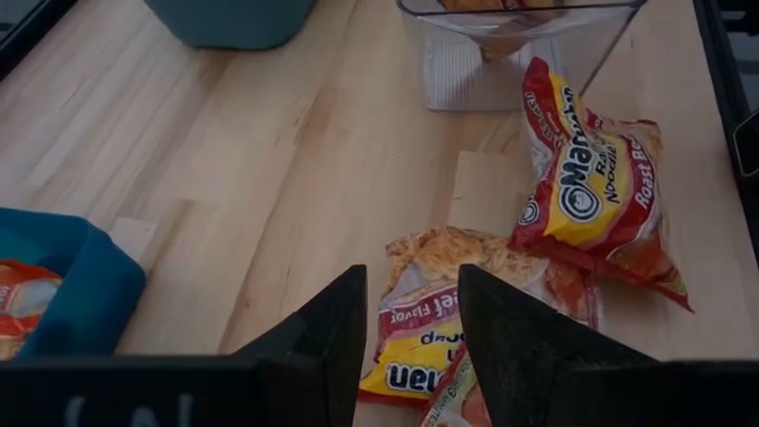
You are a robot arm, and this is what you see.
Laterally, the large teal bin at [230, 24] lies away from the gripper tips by 162 millimetres left.
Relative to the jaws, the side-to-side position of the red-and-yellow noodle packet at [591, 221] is 99 millimetres right.
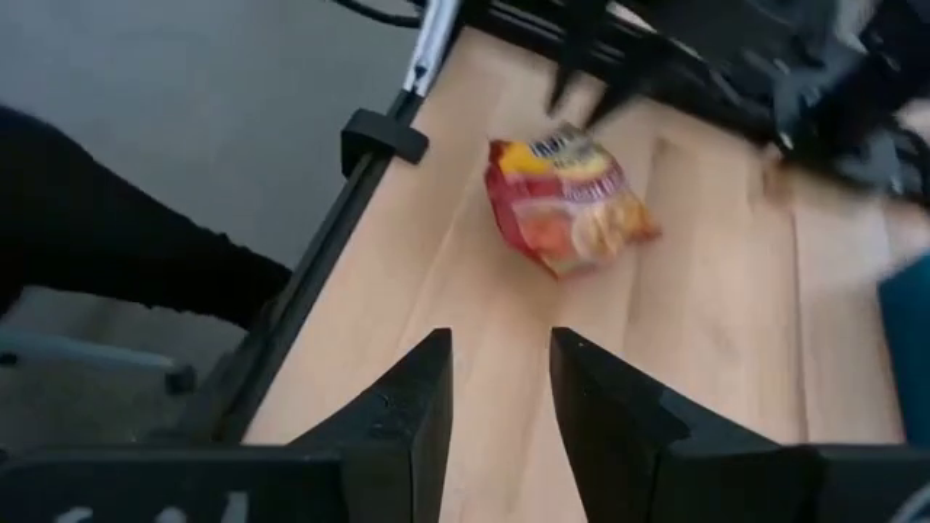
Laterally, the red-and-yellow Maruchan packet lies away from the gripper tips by 57 millimetres right.
